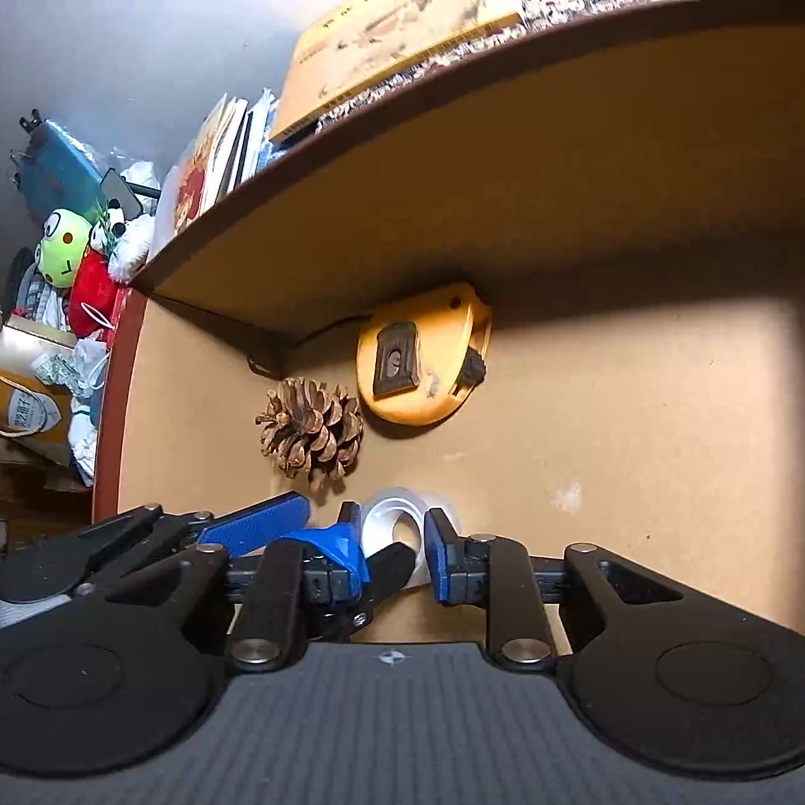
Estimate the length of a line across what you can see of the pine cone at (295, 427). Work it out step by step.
Actual size ≈ 5.2 cm
Opposite edges: (255, 418), (361, 442)
Apparent size = √((361 − 255)² + (442 − 418)²) = 109 px
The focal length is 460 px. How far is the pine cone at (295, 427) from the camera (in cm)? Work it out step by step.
Distance = focal length × actual size ÷ apparent size = 460 × 5.2 ÷ 109 = 21.9 cm
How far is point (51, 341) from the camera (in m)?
0.559
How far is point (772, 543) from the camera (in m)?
0.106
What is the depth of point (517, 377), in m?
0.179
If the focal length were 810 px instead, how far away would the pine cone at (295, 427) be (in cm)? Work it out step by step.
Distance = focal length × actual size ÷ apparent size = 810 × 5.2 ÷ 109 = 38.6 cm
